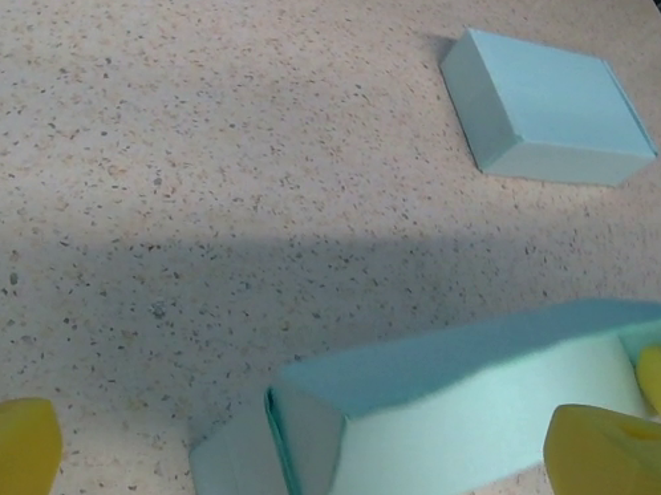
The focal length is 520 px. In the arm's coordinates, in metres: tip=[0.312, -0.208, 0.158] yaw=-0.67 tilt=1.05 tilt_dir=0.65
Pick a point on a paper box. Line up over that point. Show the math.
Paper box: at (367, 435)
Spot straight below the gripper: (160, 489)
Error right in the image ≈ 0.028 m
Error up in the image ≈ 0.005 m
Image right, in the arm's axes = (cos(yaw), sin(yaw)) = (cos(-0.67), sin(-0.67)) = (0.784, -0.621)
Image up, in the arm's axes = (-sin(yaw), cos(yaw)) = (0.621, 0.784)
Move = error right × image right + error up × image up = 0.028 × (0.784, -0.621) + 0.005 × (0.621, 0.784) = (0.025, -0.013) m
New position = tip + move = (0.312, -0.208) + (0.025, -0.013) = (0.337, -0.221) m
Distance to move = √(0.025² + (-0.013)²) = 0.028 m
Lined up before moving (within 0.02 m)? 0.028 ≥ 0.02, so no
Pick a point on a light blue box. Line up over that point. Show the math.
Light blue box: at (547, 113)
Spot straight below the gripper: (160, 489)
Error right in the image ≈ 0.233 m
Error up in the image ≈ 0.251 m
Image right, in the arm's axes = (cos(yaw), sin(yaw)) = (cos(-0.67), sin(-0.67)) = (0.784, -0.621)
Image up, in the arm's axes = (-sin(yaw), cos(yaw)) = (0.621, 0.784)
Move = error right × image right + error up × image up = 0.233 × (0.784, -0.621) + 0.251 × (0.621, 0.784) = (0.339, 0.052) m
New position = tip + move = (0.312, -0.208) + (0.339, 0.052) = (0.651, -0.156) m
Distance to move = √(0.339² + 0.052²) = 0.343 m
Lined up before moving (within 0.02 m)? 0.343 ≥ 0.02, so no
